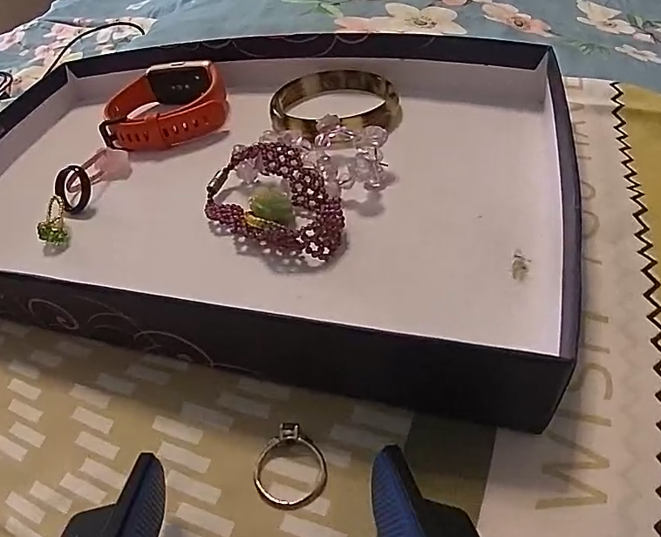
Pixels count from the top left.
I want to know how far pixel [313, 214] is from the camera. I need it in inches. No need to be exact. Digits only.
8
Depth reading at pixel [650, 486]? I need it in inches. No need to be exact. Digits only.
4
Taking depth into account, what's the distance between pixel [311, 487] and pixel [334, 159]? I need it in inches. No need to be exact. Digits only.
6
For this image, is pixel [88, 164] less than 6.9 in away from the camera? Reply YES or NO.
NO.
How far does pixel [311, 487] lie from the point of view of this shot? I need it in inches. No need to be exact. Digits only.
5
